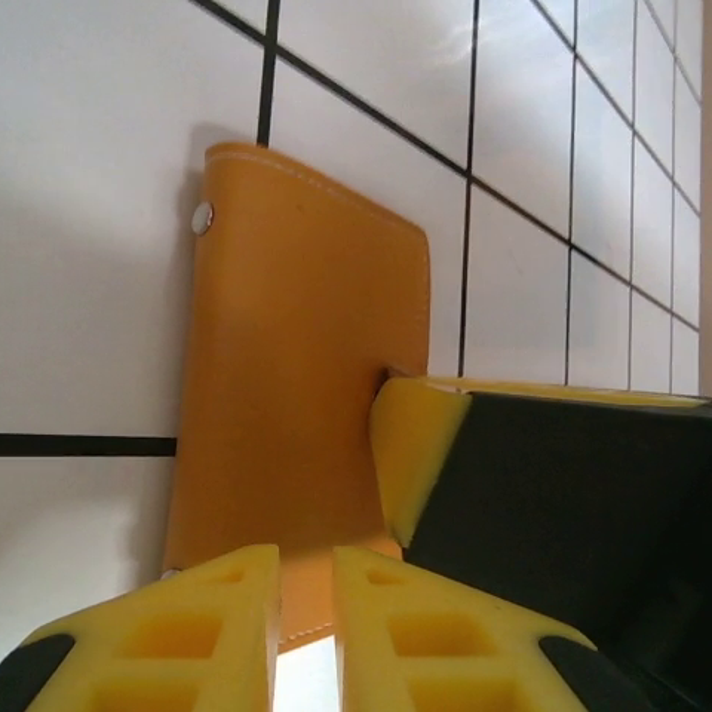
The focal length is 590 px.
Query: How far must you still advance to be level with the wallet, in centimetres?
Result: 6.0 centimeters ahead.
Query: What up/down adjustment of the end effector, in its own frame, centers it on the wallet, in centimetres?
Result: Shift 2.5 centimeters up to line up.
